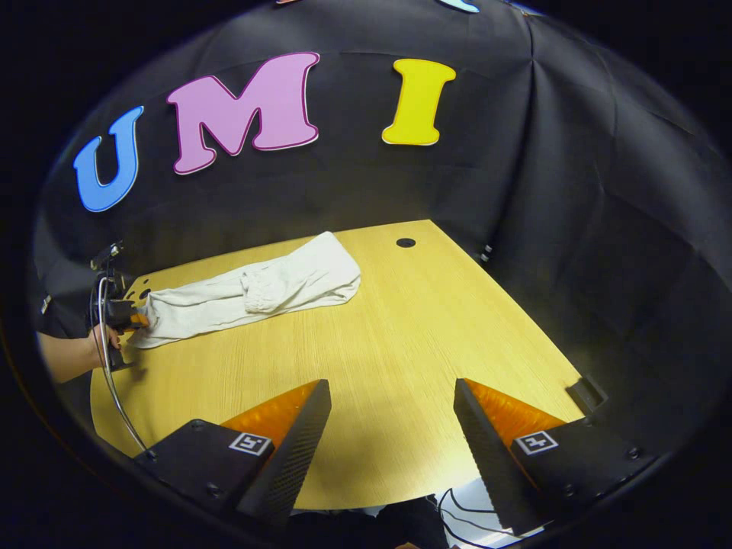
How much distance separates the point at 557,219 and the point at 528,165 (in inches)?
8.77

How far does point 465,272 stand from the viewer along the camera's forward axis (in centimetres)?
56.4

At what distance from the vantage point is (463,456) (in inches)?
8.72

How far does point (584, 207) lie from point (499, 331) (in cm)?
48.6

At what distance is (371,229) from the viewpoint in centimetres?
78.8

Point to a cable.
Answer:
(110, 383)

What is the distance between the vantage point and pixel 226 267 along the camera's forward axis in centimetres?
63.2

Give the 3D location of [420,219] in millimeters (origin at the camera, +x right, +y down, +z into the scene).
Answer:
(188, -218, 819)

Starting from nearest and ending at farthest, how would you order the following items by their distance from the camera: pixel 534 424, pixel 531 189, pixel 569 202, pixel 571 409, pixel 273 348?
pixel 534 424 → pixel 571 409 → pixel 273 348 → pixel 569 202 → pixel 531 189

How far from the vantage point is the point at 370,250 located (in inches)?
26.63

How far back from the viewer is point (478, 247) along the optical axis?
87.7 cm

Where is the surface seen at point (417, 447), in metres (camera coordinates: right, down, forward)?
(0.062, 0.267, 0.247)

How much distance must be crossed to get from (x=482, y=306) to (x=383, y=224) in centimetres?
46.3

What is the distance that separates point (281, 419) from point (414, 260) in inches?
22.40

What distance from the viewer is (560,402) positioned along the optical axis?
25.0cm

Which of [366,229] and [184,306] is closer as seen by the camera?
[184,306]

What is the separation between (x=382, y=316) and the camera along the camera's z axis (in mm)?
466

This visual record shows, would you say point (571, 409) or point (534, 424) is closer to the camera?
point (534, 424)
